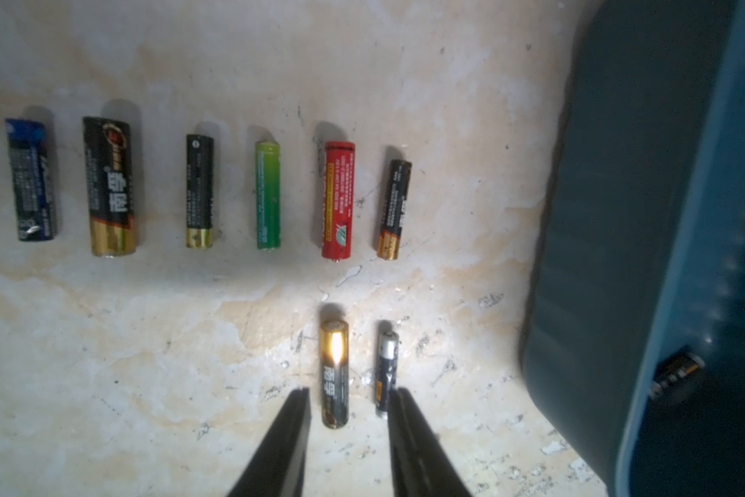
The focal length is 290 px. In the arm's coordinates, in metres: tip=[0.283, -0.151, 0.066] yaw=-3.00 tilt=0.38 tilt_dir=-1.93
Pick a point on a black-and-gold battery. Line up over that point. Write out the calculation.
Black-and-gold battery: pixel (333, 328)
Going straight down, the gripper lands at: (340, 340)
Gap right in the picture ≈ -0.002 m
Gap up in the picture ≈ 0.004 m
Picture right, in the arm's axes = (cos(yaw), sin(yaw)) = (cos(-3.00), sin(-3.00)) = (-0.990, -0.141)
Picture up, in the arm's axes = (-sin(yaw), cos(yaw)) = (0.141, -0.990)
Move = gap right · picture right + gap up · picture up = -0.002 · (-0.990, -0.141) + 0.004 · (0.141, -0.990) = (0.003, -0.004) m
Target = tip + move = (0.283, -0.151) + (0.003, -0.004) = (0.286, -0.155) m
Length of the move = √(0.003² + (-0.004)²) = 0.005 m
Already lined up (within 0.02 m)? 0.005 < 0.02, so yes
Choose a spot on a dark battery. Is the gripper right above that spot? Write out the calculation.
Dark battery: pixel (27, 132)
Going straight down, the gripper lands at: (340, 340)
Gap right in the picture ≈ -0.113 m
Gap up in the picture ≈ 0.084 m
Picture right, in the arm's axes = (cos(yaw), sin(yaw)) = (cos(-3.00), sin(-3.00)) = (-0.990, -0.141)
Picture up, in the arm's axes = (-sin(yaw), cos(yaw)) = (0.141, -0.990)
Move = gap right · picture right + gap up · picture up = -0.113 · (-0.990, -0.141) + 0.084 · (0.141, -0.990) = (0.124, -0.067) m
Target = tip + move = (0.283, -0.151) + (0.124, -0.067) = (0.407, -0.218) m
Length of the move = √(0.124² + (-0.067)²) = 0.141 m
Lined up (within 0.02 m)? 0.141 ≥ 0.02, so no
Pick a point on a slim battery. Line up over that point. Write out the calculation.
Slim battery: pixel (267, 151)
Going straight down, the gripper lands at: (340, 340)
Gap right in the picture ≈ -0.029 m
Gap up in the picture ≈ 0.079 m
Picture right, in the arm's axes = (cos(yaw), sin(yaw)) = (cos(-3.00), sin(-3.00)) = (-0.990, -0.141)
Picture up, in the arm's axes = (-sin(yaw), cos(yaw)) = (0.141, -0.990)
Move = gap right · picture right + gap up · picture up = -0.029 · (-0.990, -0.141) + 0.079 · (0.141, -0.990) = (0.040, -0.074) m
Target = tip + move = (0.283, -0.151) + (0.040, -0.074) = (0.323, -0.225) m
Length of the move = √(0.040² + (-0.074)²) = 0.084 m
Already lined up (within 0.02 m)? 0.084 ≥ 0.02, so no
